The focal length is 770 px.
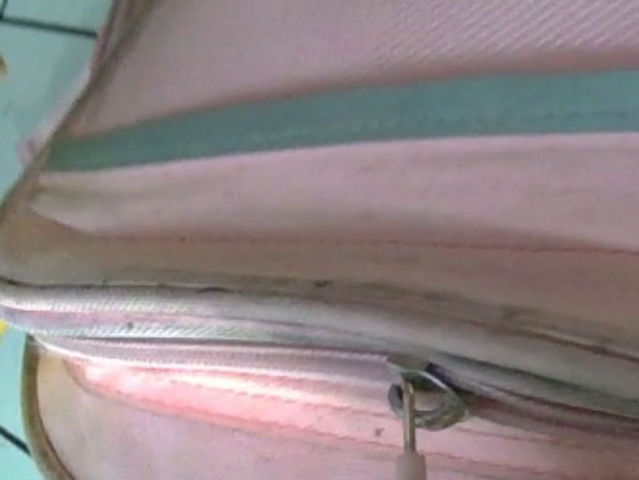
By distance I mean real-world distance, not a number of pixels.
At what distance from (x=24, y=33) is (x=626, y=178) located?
1.343ft

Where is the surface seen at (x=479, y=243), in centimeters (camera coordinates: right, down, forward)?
(2.5, 0.1, 11.8)

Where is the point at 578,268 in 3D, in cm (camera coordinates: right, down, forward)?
(3.8, 0.4, 10.9)

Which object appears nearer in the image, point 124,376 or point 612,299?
point 612,299

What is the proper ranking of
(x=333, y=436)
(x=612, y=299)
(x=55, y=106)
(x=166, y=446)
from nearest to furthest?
(x=612, y=299) < (x=333, y=436) < (x=166, y=446) < (x=55, y=106)

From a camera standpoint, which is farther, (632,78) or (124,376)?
(124,376)

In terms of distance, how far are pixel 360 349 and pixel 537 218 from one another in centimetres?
3.4

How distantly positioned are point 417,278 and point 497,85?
3.7cm

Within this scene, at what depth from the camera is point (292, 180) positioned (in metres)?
0.143

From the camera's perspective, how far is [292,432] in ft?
0.426

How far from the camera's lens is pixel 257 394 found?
13.3cm

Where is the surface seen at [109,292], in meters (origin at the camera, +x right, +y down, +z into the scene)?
(-0.038, 0.010, 0.143)

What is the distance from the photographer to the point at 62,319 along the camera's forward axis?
5.84 inches

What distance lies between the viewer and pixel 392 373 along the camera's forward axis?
0.111 m

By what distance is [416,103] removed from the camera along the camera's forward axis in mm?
136

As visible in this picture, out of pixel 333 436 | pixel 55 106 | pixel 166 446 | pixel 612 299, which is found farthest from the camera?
pixel 55 106

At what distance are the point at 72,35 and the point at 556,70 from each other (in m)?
0.349

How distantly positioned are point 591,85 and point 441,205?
0.100ft

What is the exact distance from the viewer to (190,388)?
0.472ft

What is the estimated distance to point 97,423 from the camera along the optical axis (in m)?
0.162

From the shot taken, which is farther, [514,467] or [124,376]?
[124,376]

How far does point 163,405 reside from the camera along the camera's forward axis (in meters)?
0.150

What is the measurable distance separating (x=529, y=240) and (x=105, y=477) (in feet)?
0.328
